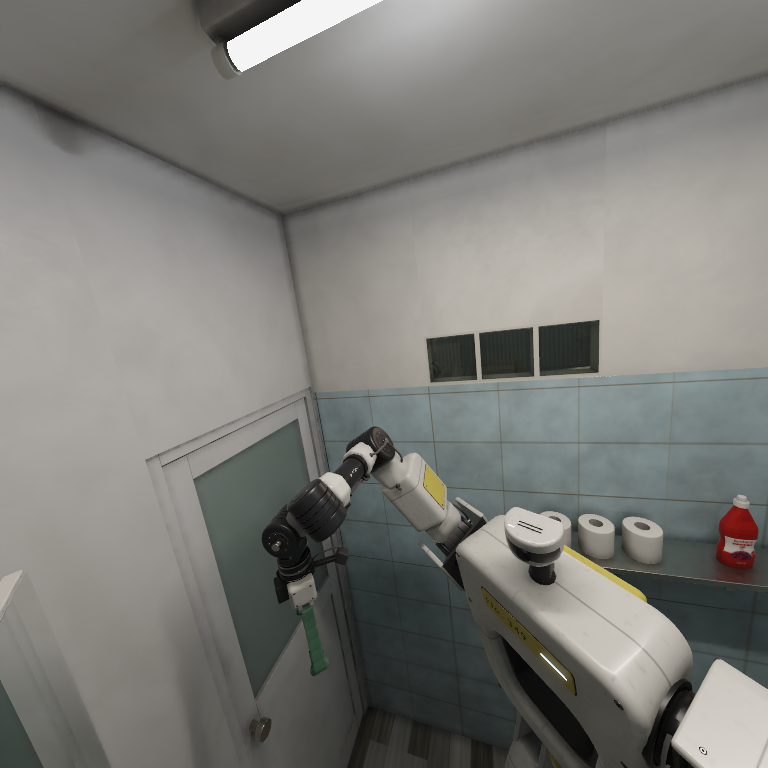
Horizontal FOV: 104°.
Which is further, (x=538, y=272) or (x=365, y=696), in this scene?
(x=365, y=696)

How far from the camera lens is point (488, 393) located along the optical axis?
3.552 feet

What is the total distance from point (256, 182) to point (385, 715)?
2.56 m

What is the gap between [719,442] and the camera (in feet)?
2.97

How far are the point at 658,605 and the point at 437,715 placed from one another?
48.94 inches

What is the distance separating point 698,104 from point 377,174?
0.85 m

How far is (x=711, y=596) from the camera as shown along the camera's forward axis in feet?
3.32

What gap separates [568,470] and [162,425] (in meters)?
1.25

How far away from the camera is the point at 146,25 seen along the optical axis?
43.0 centimetres

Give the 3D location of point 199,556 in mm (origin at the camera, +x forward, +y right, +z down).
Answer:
(791, -491, 459)

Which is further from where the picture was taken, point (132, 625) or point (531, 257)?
point (531, 257)

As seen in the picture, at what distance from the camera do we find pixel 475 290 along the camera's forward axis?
101.9 centimetres

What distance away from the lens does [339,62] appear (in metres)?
0.53

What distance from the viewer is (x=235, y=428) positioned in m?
0.92

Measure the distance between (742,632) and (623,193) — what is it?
1491 millimetres

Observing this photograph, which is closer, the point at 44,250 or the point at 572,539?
the point at 44,250

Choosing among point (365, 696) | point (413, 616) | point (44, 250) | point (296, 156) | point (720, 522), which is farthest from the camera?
point (365, 696)

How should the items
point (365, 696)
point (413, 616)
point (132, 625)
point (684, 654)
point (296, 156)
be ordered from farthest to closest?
point (365, 696) > point (413, 616) > point (296, 156) > point (132, 625) > point (684, 654)

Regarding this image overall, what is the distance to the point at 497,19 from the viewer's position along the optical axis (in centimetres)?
49.0

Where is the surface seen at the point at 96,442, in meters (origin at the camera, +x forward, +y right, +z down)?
(0.582, -0.563, 0.115)

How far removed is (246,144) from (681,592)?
1919 mm

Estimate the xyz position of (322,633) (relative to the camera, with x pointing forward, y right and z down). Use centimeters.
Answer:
(133.1, -27.5, 111.6)

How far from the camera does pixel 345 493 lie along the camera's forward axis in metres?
0.58
